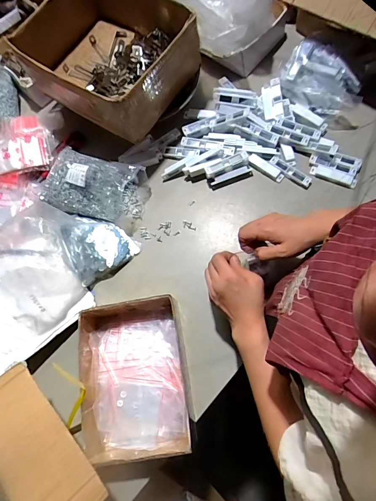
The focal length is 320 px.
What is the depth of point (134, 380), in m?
0.54
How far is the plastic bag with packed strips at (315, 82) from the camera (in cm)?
71.4
